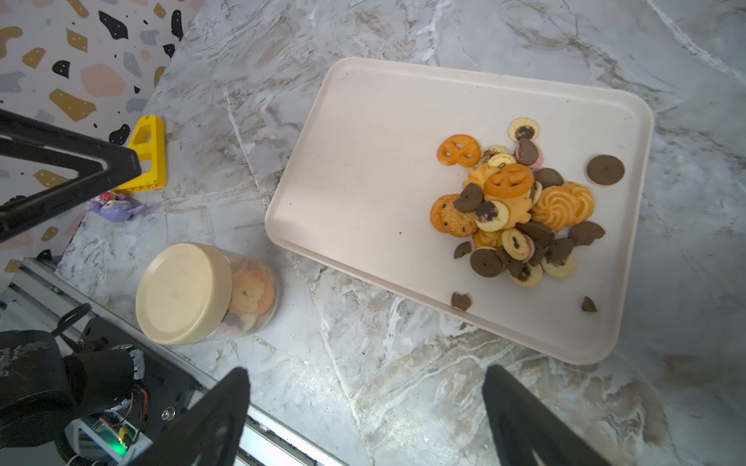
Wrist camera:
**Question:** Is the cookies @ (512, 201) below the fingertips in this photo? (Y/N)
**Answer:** N

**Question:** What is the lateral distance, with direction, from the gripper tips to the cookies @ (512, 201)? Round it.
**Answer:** 5 inches to the right

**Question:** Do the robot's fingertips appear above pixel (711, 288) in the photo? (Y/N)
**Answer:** N

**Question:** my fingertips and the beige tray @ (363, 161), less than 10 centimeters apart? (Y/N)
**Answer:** N

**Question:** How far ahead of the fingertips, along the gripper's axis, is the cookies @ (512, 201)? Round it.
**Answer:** 7 inches

